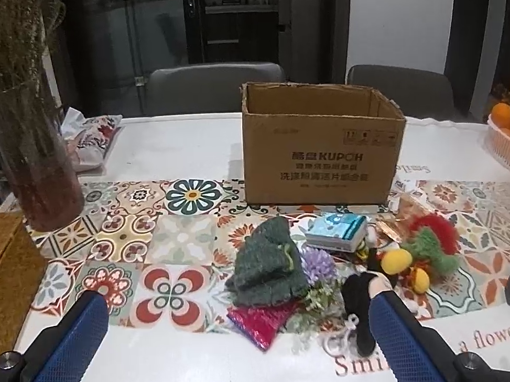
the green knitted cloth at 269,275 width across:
7.8 cm
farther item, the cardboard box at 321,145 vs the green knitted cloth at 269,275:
The cardboard box
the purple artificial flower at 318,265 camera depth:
33.8 cm
